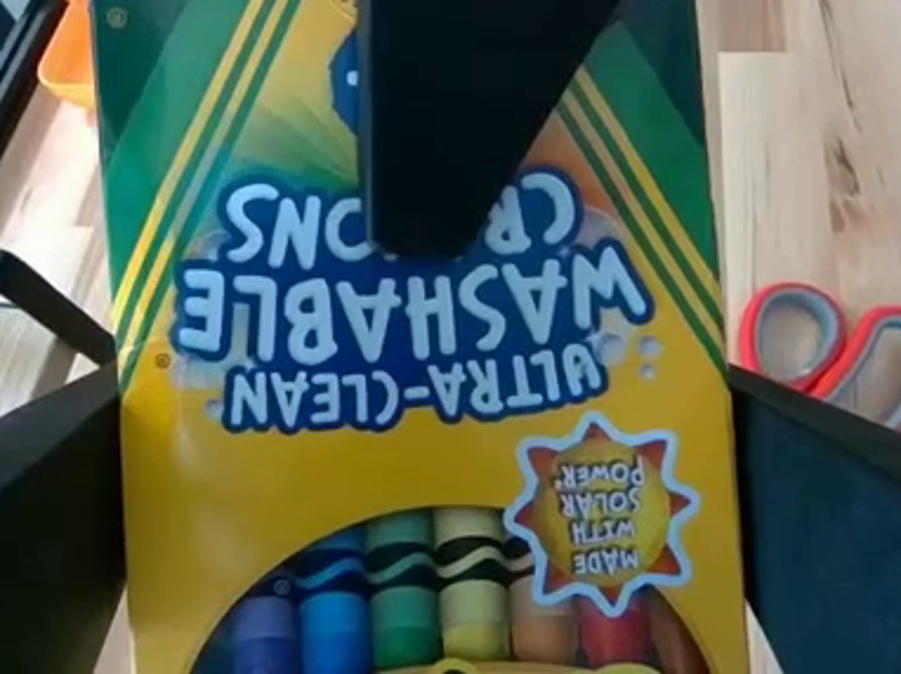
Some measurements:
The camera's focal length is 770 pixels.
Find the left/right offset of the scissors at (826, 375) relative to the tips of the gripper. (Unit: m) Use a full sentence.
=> Lining my fingers up with the scissors at (826, 375) takes a sideways move of 0.168 m right.
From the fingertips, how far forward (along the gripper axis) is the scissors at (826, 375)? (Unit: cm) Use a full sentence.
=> The approach-axis offset between the TCP and the scissors at (826, 375) is 16.7 cm.
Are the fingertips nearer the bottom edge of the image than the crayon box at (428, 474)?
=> No.
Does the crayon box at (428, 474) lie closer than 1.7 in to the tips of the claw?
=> yes
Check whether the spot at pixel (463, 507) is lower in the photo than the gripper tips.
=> Yes.
